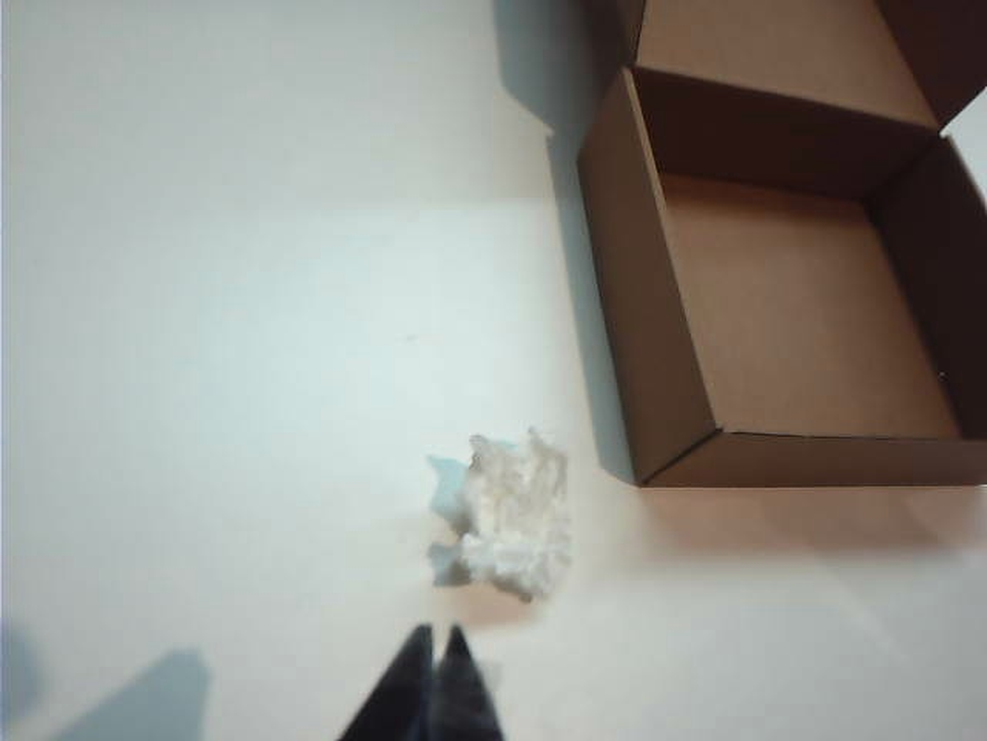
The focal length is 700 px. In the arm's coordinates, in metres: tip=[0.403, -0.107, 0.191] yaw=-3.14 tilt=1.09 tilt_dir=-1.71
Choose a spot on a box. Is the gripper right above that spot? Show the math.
Box: at (787, 216)
Where the gripper would land: below the picture
Offset right in the picture ≈ 0.212 m
Offset up in the picture ≈ 0.278 m
Picture right, in the arm's axes = (cos(yaw), sin(yaw)) = (cos(-3.14), sin(-3.14)) = (-1.000, -0.002)
Picture up, in the arm's axes = (-sin(yaw), cos(yaw)) = (0.002, -1.000)
Move = offset right × picture right + offset up × picture up = 0.212 × (-1.000, -0.002) + 0.278 × (0.002, -1.000) = (-0.211, -0.278) m
Target = tip + move = (0.403, -0.107) + (-0.211, -0.278) = (0.192, -0.385) m
Length of the move = √((-0.211)² + (-0.278)²) = 0.349 m
Lined up (within 0.02 m)? 0.349 ≥ 0.02, so no
